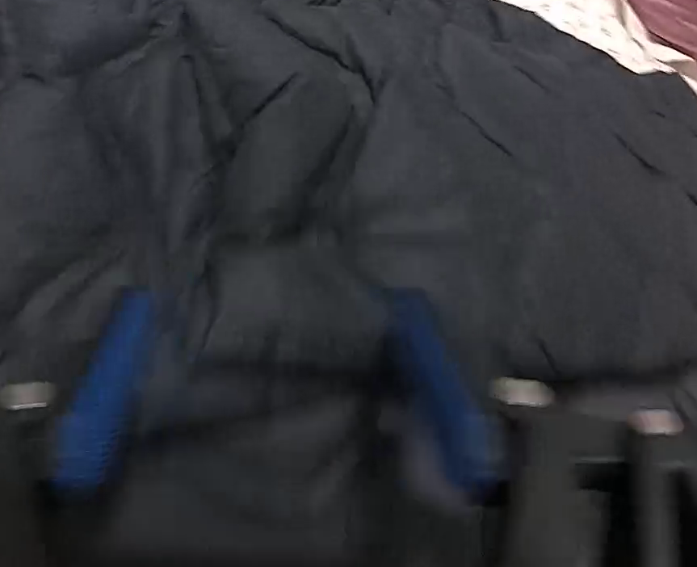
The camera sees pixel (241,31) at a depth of 180 millimetres.
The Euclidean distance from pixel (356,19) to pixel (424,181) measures 114 millimetres.
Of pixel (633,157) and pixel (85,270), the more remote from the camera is pixel (633,157).
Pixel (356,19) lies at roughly 229 millimetres from the camera.
